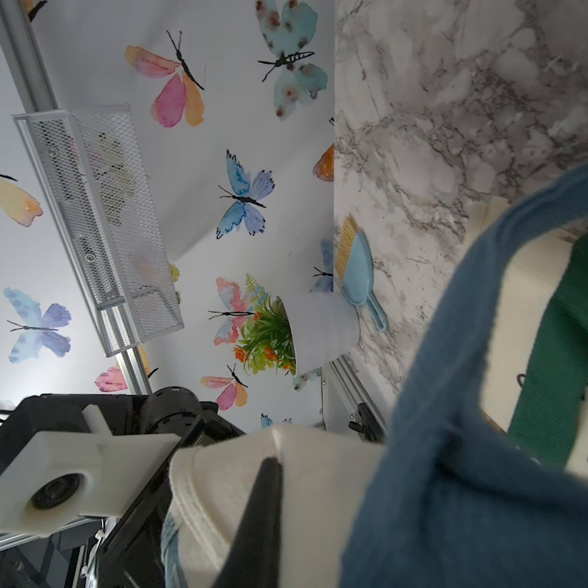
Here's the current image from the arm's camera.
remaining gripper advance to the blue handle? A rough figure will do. 335 mm.
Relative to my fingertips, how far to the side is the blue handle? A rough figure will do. 112 mm right.
